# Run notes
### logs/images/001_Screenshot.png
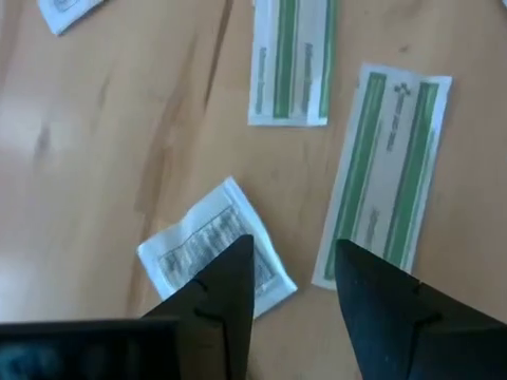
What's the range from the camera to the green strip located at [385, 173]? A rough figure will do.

I'd estimate 13 cm.

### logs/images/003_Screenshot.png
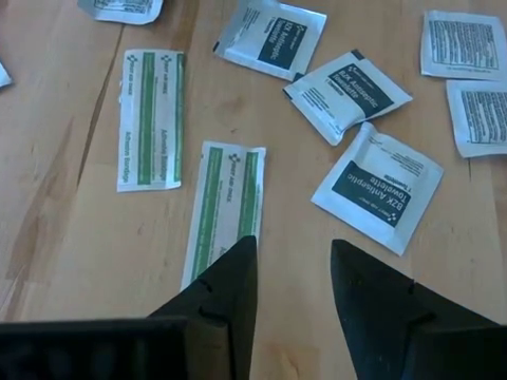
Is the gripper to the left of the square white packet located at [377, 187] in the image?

Yes

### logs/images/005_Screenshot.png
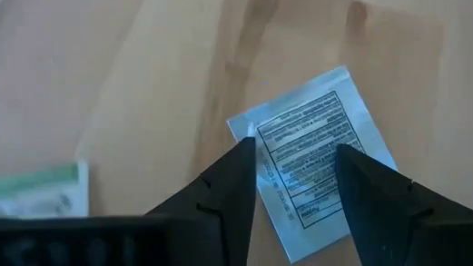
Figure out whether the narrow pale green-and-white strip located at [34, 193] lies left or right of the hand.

Easy: left.

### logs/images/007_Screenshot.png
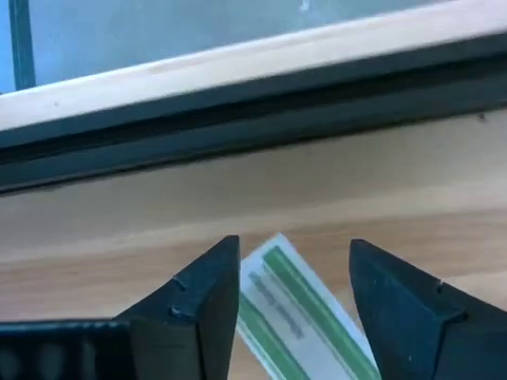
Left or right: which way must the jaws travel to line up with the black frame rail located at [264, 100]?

The answer is left.

